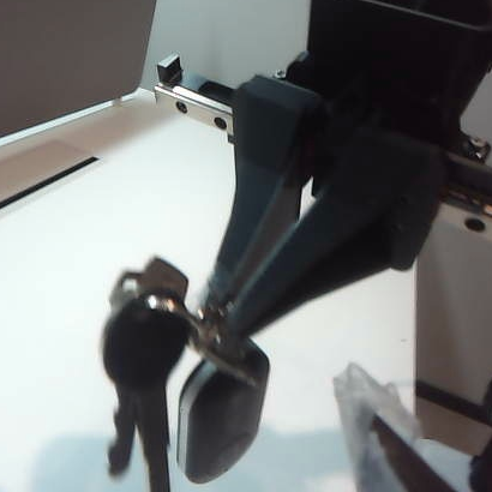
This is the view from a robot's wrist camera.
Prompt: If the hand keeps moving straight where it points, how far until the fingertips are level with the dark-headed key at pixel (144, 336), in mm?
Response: 37

